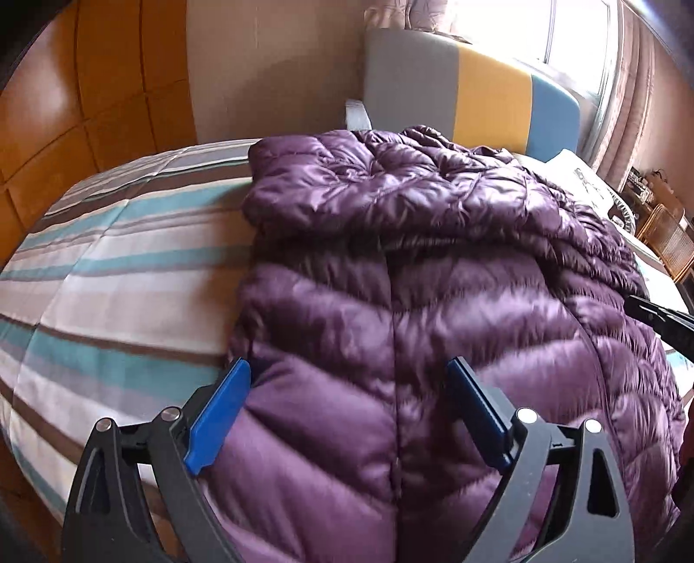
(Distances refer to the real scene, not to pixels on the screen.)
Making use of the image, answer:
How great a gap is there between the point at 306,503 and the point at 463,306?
12.3 centimetres

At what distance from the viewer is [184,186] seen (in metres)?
0.274

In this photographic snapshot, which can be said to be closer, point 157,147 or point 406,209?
point 406,209

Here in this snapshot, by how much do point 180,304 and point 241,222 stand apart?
0.094 meters

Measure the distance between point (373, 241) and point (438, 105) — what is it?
1.011 meters

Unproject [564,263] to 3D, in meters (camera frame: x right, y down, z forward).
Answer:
(0.193, -0.023, 0.175)

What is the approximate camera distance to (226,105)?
3.591 ft

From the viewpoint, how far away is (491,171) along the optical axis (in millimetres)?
199

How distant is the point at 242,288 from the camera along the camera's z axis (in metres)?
0.141

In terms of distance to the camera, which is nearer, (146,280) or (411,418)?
(411,418)

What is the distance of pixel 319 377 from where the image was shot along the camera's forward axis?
4.26 inches

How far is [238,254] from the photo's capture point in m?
0.190

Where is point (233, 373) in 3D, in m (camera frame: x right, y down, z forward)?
(-0.043, 0.032, 0.092)

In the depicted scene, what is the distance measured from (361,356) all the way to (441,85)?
1.111m

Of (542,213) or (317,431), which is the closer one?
(317,431)

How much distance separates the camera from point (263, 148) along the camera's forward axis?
206mm

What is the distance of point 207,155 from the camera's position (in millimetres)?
341

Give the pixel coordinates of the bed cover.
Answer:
[108, 277]
